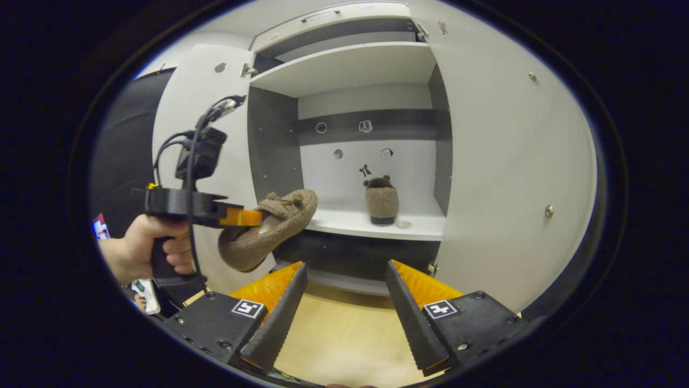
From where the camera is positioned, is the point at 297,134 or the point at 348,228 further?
the point at 297,134

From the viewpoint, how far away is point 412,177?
1.754ft

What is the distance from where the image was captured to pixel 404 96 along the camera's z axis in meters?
0.457

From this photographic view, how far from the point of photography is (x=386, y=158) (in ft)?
1.789

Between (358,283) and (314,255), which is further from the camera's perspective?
(314,255)

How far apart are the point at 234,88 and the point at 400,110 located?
51.9 cm

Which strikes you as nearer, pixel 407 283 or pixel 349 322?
pixel 407 283

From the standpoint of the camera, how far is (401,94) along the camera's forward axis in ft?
1.500

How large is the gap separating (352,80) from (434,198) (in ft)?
1.694

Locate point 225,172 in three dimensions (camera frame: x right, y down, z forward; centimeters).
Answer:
(-29.5, -7.3, 34.0)

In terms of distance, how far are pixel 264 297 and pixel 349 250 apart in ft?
1.587

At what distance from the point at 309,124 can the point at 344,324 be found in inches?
30.14

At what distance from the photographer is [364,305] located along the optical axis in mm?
418

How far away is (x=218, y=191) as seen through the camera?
0.322m

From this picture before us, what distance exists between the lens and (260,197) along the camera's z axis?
0.456 meters

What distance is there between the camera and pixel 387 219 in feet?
1.197

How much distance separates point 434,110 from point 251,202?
0.618 m

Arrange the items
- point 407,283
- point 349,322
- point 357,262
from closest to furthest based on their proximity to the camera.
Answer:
point 407,283 < point 349,322 < point 357,262

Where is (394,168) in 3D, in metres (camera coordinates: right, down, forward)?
(0.156, -0.110, 0.546)

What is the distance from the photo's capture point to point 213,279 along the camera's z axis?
28.9 centimetres

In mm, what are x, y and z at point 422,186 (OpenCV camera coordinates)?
(249, -44, 531)

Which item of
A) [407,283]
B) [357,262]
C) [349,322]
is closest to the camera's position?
[407,283]

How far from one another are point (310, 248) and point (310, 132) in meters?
0.484
